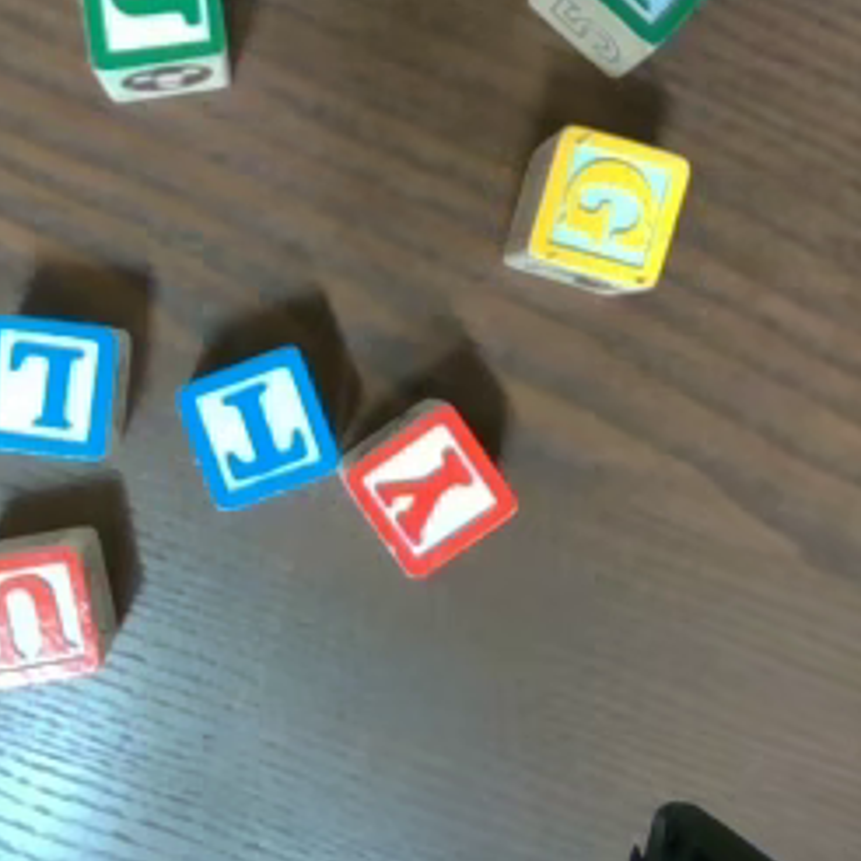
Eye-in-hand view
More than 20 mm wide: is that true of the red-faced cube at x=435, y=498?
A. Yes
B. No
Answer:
A. Yes
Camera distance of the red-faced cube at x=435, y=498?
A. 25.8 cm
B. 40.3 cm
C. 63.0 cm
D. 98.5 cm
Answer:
A. 25.8 cm
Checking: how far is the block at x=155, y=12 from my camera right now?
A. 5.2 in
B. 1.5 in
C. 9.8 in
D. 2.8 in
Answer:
C. 9.8 in
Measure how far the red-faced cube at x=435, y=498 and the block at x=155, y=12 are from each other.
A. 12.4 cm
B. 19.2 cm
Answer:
A. 12.4 cm
